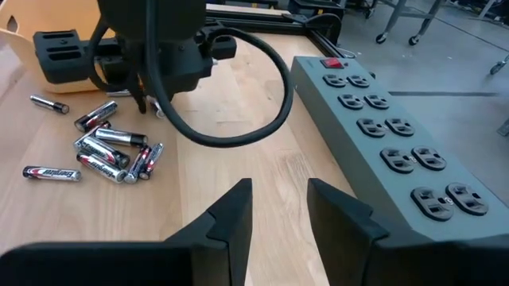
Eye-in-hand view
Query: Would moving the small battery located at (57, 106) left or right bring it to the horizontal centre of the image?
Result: Right.
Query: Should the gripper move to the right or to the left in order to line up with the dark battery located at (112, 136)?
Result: Left.
